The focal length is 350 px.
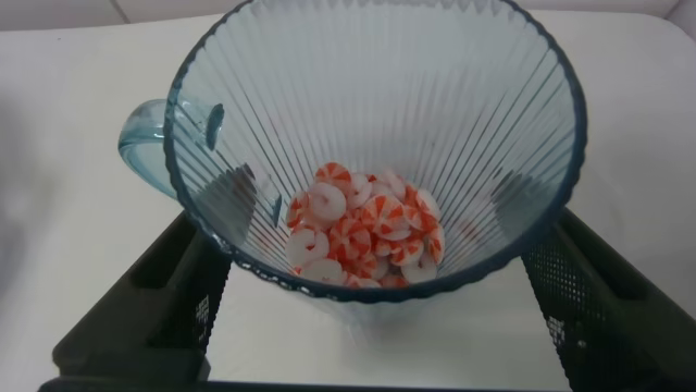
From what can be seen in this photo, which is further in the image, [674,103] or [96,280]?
[674,103]

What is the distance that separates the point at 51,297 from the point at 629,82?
1.105ft

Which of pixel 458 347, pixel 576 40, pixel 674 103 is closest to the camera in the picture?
pixel 458 347

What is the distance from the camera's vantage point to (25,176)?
201 mm

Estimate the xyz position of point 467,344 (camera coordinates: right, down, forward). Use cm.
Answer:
(5.3, 6.2, 15.2)

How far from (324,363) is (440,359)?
0.163 ft

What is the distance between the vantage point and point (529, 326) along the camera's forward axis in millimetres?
154

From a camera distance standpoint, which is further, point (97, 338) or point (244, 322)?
point (244, 322)

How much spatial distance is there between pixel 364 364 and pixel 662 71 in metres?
0.244

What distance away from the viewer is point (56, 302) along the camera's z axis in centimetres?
16.8

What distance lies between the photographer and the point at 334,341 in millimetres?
155

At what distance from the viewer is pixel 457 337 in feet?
0.504

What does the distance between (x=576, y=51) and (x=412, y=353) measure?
0.211 m

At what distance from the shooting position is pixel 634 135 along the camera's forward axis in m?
0.193

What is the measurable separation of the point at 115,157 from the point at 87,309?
0.086m

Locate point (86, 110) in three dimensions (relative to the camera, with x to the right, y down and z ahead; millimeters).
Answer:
(-163, -56, 220)

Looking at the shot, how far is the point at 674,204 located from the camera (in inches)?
6.89

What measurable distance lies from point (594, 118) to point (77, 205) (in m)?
0.293

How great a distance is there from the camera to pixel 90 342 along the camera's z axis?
66 millimetres

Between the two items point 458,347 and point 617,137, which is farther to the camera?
point 617,137

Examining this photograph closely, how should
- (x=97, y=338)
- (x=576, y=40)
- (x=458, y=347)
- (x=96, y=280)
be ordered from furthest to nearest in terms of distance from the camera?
(x=576, y=40) → (x=96, y=280) → (x=458, y=347) → (x=97, y=338)

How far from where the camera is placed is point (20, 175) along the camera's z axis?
20.1 cm

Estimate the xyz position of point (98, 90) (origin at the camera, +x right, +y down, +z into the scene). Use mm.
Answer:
(-160, -71, 227)
